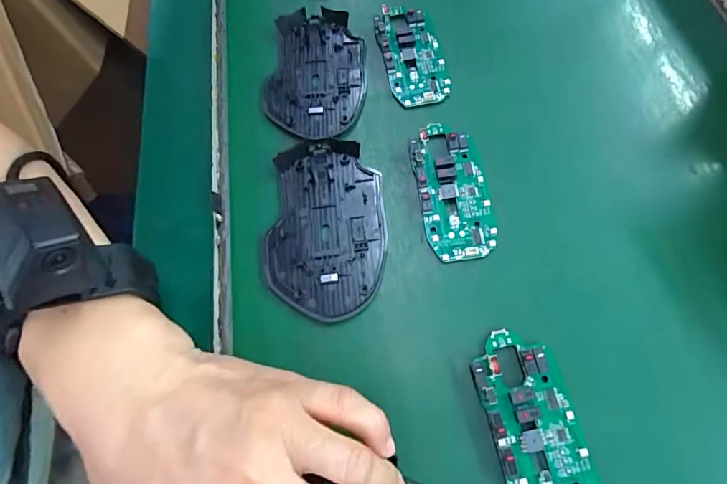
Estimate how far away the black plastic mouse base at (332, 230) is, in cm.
28.0
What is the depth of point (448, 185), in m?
0.282
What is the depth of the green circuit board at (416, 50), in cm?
33.3
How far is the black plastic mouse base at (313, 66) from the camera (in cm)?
32.9
